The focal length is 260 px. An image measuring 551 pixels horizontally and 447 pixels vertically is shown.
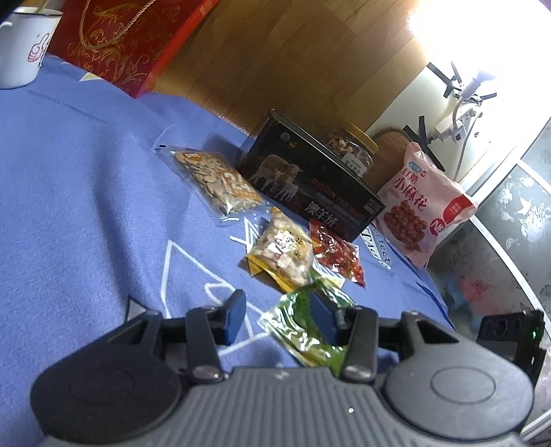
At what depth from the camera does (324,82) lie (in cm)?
43.2

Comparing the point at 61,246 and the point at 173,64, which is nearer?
the point at 61,246

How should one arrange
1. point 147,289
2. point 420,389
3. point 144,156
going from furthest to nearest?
point 144,156, point 147,289, point 420,389

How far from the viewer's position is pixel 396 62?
16.10 inches

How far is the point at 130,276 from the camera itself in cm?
12.0

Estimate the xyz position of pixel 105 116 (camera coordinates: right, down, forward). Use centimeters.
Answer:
(-17.6, -12.0, 19.1)

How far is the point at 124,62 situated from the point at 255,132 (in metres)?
0.220

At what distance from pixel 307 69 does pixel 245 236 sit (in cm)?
37.7

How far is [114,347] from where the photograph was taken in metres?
0.060

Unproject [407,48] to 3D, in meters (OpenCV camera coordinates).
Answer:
(0.267, -0.398, 0.383)

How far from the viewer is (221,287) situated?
0.535 ft

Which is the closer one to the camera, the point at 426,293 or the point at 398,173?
the point at 426,293

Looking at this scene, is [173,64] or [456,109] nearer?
[173,64]

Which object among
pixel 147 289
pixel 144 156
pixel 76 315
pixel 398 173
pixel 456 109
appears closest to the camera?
pixel 76 315

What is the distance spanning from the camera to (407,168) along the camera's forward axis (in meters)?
0.543

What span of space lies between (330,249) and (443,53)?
0.561 meters

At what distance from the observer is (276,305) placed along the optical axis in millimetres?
186

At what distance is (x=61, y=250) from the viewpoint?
9.7 cm

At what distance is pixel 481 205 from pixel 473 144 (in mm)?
203

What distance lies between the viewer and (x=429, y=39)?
0.369 meters

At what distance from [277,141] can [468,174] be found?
2.433 feet

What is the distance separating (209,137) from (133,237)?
227mm

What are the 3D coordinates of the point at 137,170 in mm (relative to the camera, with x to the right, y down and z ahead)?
(-117, -54, 180)
